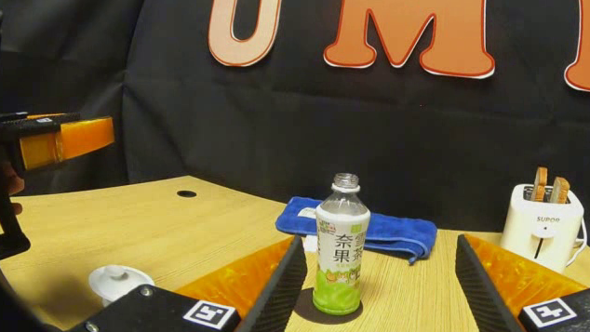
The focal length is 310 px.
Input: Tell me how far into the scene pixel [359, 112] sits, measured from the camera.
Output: ~0.586 m
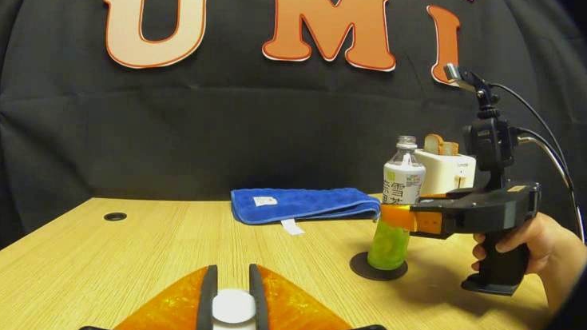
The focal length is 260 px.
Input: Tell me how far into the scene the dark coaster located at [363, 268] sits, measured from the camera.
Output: ~0.377 m
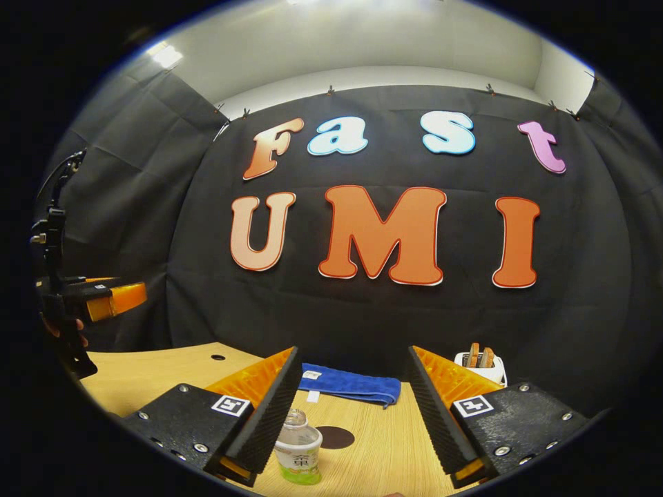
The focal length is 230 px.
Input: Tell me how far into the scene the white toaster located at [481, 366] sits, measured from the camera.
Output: ~0.389 m
